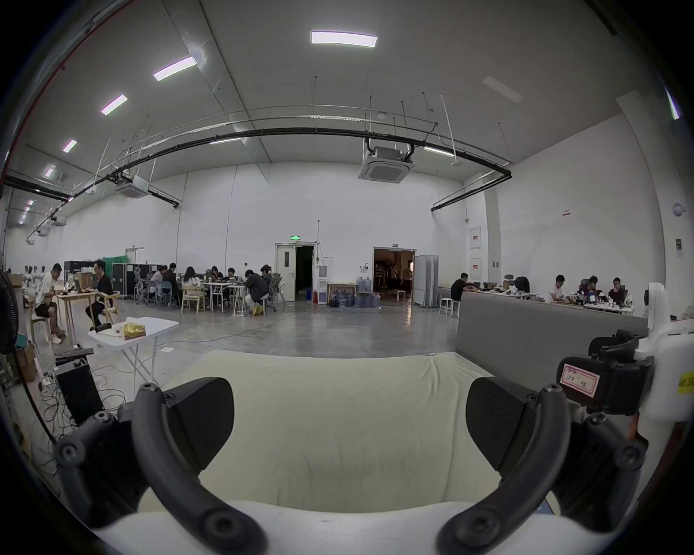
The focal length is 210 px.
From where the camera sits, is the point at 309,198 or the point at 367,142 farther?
the point at 309,198

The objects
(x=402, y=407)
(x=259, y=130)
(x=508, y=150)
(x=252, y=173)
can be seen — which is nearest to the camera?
(x=402, y=407)

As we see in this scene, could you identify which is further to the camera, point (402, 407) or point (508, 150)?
point (508, 150)

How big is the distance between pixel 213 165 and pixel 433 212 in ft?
28.84

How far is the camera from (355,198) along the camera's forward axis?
700.5 centimetres

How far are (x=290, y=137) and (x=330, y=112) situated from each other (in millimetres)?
1773

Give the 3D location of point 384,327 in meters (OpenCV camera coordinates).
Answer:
(0.779, 1.043, 4.246)

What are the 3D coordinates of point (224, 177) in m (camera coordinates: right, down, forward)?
(-4.741, -3.905, 6.423)

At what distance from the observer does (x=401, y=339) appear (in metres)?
3.37

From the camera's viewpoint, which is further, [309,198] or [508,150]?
[309,198]

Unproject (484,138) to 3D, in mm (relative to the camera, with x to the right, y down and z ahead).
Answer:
(3901, -3955, 4083)

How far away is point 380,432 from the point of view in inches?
26.04

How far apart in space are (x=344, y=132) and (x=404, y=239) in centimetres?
483.2

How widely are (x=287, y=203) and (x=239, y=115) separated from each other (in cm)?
354.6

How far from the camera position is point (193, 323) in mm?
3296

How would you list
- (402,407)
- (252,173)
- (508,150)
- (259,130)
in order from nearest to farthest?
(402,407) < (259,130) < (508,150) < (252,173)

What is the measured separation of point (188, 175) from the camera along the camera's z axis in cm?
622.1

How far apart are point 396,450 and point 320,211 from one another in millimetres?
7084

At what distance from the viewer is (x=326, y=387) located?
1.02m

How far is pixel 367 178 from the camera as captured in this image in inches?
168.67

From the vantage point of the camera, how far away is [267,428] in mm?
642

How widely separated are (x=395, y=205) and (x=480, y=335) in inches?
265.90

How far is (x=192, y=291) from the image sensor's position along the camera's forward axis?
13.753ft
